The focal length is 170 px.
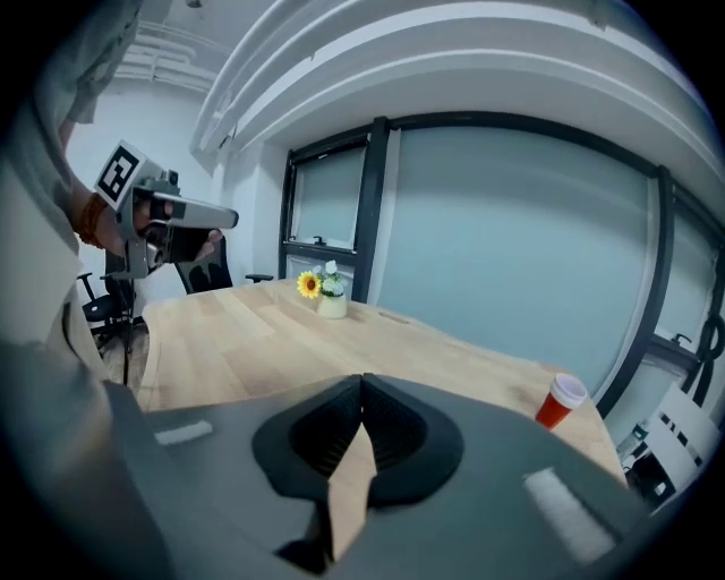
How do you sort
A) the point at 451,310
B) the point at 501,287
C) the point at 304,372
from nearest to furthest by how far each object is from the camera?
the point at 304,372, the point at 501,287, the point at 451,310

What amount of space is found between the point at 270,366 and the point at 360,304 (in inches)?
18.10

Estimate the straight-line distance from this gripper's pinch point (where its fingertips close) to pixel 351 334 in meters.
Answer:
0.382

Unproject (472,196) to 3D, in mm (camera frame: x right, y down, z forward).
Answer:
(529, -453, 681)

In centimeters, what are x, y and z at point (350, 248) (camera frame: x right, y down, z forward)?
(-8.6, -27.5, 110.7)

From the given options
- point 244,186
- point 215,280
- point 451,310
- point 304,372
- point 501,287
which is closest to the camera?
point 304,372

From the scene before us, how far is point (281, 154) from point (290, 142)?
0.171m

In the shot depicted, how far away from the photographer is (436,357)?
0.409 metres

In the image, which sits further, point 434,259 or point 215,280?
point 215,280

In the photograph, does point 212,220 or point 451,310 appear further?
point 451,310

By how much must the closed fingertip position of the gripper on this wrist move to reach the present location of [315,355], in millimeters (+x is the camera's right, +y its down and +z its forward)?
(-103, 96, 263)

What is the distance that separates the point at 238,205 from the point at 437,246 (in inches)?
69.10

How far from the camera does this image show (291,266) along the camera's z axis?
4.906ft

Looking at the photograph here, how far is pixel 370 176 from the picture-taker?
846 millimetres

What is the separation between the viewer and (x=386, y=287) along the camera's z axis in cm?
104.0

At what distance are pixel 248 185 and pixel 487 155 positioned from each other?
170.3 cm

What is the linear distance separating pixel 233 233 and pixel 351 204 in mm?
1294

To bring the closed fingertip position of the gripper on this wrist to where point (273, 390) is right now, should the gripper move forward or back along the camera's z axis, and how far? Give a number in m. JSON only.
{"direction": "forward", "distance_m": 0.150}

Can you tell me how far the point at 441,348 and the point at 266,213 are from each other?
153.1cm

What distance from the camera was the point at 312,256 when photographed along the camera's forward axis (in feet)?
4.189

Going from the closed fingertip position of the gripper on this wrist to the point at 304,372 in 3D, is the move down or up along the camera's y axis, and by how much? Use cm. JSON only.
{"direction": "down", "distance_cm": 11.3}

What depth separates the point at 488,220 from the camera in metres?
0.665

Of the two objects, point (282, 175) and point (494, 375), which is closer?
point (494, 375)

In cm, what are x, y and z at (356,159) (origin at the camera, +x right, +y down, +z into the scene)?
(-4.9, -86.9, 96.6)

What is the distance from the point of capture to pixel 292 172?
124.4 cm

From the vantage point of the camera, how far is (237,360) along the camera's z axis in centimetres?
29.9

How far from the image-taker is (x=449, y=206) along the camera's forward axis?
29.76 inches
